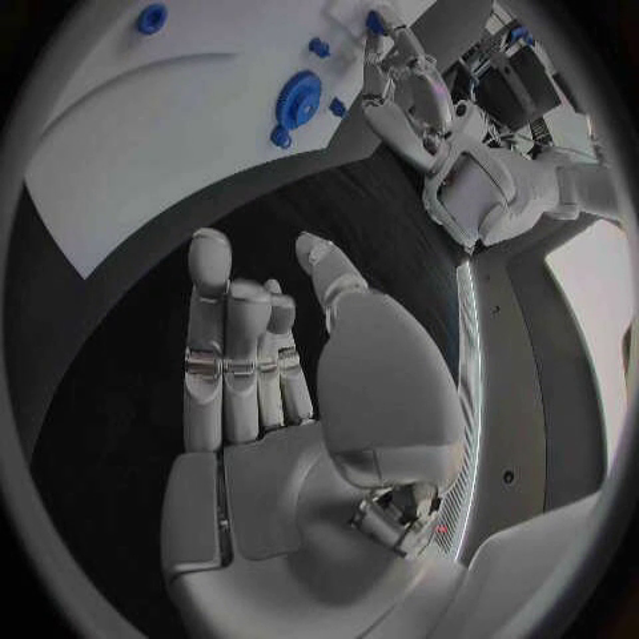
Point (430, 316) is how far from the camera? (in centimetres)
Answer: That's 117.0 centimetres.
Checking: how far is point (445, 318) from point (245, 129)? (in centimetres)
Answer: roughly 171.6 centimetres
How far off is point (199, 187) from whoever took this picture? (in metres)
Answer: I'd say 0.147 metres.
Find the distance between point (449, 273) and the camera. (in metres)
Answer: Its depth is about 1.699 metres.
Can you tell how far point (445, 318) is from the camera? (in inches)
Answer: That's 52.4 inches.
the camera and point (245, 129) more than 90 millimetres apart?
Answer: yep
